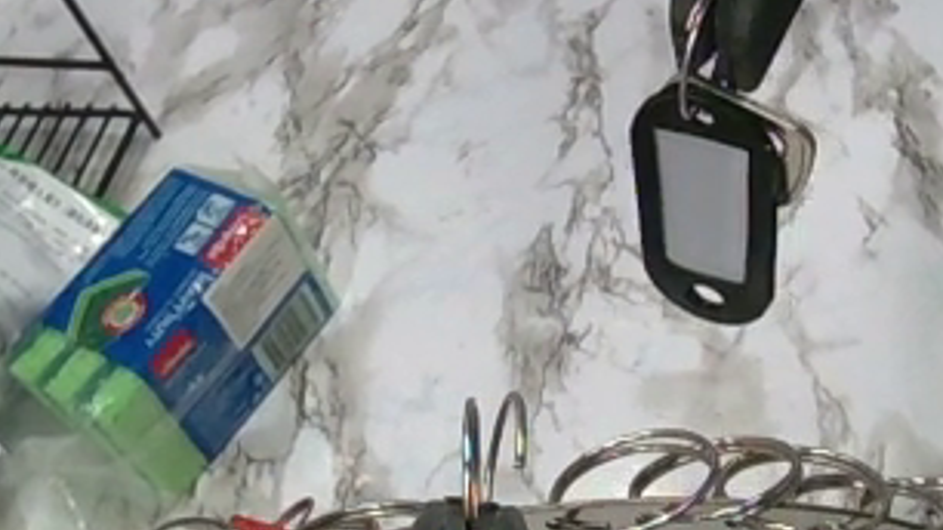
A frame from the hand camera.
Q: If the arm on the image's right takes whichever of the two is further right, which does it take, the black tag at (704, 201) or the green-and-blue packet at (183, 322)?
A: the black tag
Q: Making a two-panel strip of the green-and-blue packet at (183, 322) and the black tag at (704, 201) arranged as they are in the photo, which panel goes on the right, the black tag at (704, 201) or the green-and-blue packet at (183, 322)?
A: the black tag
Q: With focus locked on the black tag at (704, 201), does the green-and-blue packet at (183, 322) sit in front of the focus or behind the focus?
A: behind the focus
